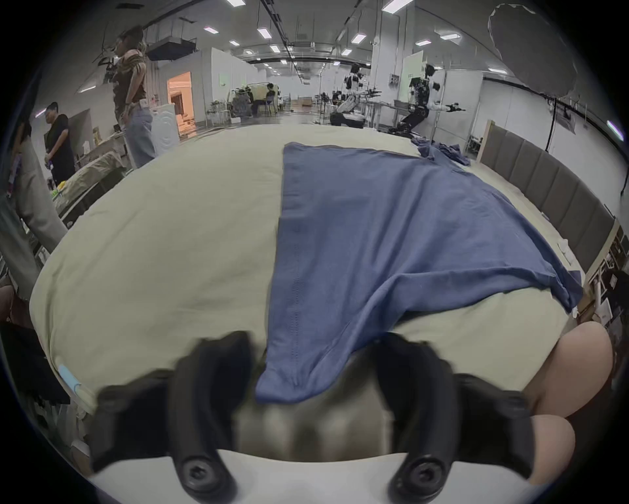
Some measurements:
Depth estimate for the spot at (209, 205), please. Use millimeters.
222 mm or so.

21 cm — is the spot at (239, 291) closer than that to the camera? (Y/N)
Y

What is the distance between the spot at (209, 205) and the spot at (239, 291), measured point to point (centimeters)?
Just about 15.3 cm.

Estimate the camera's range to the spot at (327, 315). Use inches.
I'd say 4.8 in.

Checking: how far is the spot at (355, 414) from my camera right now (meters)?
I'd estimate 0.079 m.

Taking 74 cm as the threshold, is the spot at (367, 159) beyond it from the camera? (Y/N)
N

